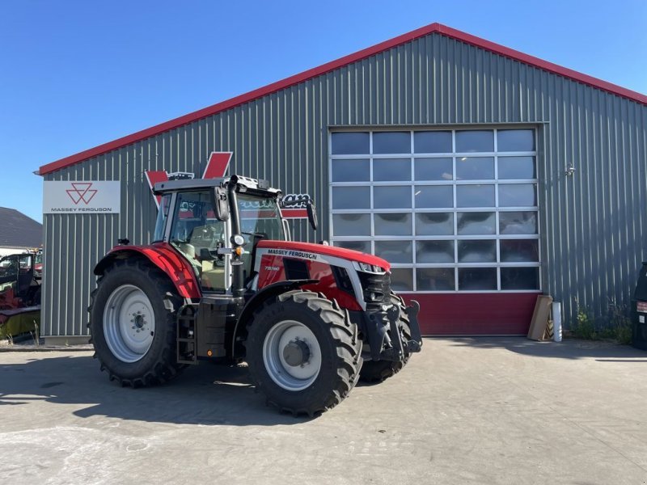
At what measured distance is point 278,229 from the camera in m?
6.39

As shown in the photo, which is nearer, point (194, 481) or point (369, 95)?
point (194, 481)

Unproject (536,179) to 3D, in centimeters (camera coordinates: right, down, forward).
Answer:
(449, -132, 977)

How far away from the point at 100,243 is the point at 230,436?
6.68 metres

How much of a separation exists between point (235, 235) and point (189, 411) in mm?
2011

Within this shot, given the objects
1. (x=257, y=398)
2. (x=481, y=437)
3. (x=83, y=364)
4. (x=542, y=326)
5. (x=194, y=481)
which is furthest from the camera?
(x=542, y=326)

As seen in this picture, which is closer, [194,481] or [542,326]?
[194,481]

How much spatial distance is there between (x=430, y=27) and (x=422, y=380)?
722cm

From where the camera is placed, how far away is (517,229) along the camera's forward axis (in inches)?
384

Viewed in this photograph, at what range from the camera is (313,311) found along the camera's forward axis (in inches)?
185

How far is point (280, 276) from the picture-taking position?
18.0ft

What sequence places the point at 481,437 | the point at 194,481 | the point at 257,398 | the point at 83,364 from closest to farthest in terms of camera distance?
the point at 194,481 → the point at 481,437 → the point at 257,398 → the point at 83,364

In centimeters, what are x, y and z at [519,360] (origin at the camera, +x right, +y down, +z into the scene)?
(322, 193, 762)

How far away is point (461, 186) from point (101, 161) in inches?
297

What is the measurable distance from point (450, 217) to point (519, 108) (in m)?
2.65

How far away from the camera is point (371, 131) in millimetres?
9898

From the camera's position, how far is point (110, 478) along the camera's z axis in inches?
137

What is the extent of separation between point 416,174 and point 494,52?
294 cm

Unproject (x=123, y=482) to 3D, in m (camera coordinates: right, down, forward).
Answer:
(-1.48, 1.78, 3.43)

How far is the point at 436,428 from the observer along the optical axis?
4.54 meters

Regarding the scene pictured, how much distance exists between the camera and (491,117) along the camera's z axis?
31.6ft

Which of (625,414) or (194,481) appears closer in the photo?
(194,481)

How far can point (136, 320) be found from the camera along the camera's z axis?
6156mm
